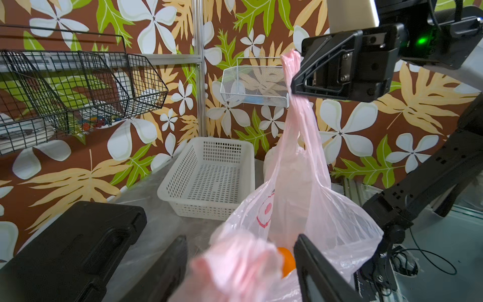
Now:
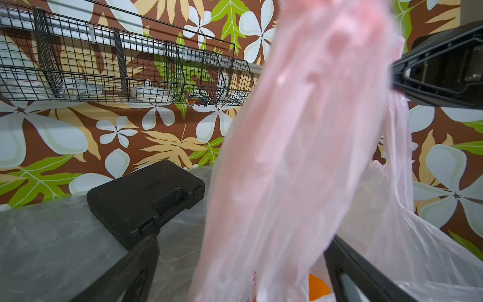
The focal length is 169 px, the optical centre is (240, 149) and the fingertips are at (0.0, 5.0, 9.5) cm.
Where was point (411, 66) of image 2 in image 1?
[308, 76]
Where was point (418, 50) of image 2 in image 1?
[310, 61]
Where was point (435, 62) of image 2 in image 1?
[321, 68]
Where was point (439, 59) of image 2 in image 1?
[324, 66]
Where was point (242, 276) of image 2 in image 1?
out of view
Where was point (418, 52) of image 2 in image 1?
[311, 63]
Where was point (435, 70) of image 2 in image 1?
[322, 74]
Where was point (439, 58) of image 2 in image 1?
[324, 65]
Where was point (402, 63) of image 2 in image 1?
[301, 75]
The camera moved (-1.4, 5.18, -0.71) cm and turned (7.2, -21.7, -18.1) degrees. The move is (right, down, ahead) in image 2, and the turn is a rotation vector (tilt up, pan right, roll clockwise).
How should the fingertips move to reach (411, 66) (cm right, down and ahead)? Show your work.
In image 1: (308, 76)
Lens distortion: small
With the camera's turn undone = (308, 76) rotated by (-7.2, 21.7, 18.1) degrees = (418, 124)
Shift in y = 124 - 66 = 58 px
Pixels from centre = 124 - 149 = -25 px
Depth = (focal length * move down - pixels from centre * move ahead) / shift = (169 * 5.18 - (-25) * (-0.71)) / 58 = (875.42 - 17.75) / 58 = 857.67 / 58 = 14.8 cm
Right of the camera: about 15.0 cm
Down from the camera: about -6.8 cm
Offset = (right, down, depth) - fingertips = (15.0, -6.8, 14.8) - (0.0, 5.0, 9.5) = (15.0, -11.8, 5.3) cm
Is that point where the fingertips would close? no
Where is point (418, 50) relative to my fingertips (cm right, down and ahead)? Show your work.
In image 1: (310, 61)
Lens distortion: small
With the camera's turn undone = (310, 61) rotated by (-7.2, 21.7, 18.1) degrees = (426, 107)
Shift in y = 107 - 50 = 57 px
Pixels from centre = 107 - 149 = -42 px
Depth = (focal length * move down - pixels from centre * move ahead) / shift = (169 * 5.18 - (-42) * (-0.71)) / 57 = (875.42 - 29.82) / 57 = 845.6 / 57 = 14.8 cm
Right of the camera: about 15.6 cm
Down from the camera: about -8.1 cm
Offset = (right, down, depth) - fingertips = (15.6, -8.1, 14.8) - (0.0, 5.0, 9.5) = (15.6, -13.1, 5.3) cm
Is that point where the fingertips would close? no
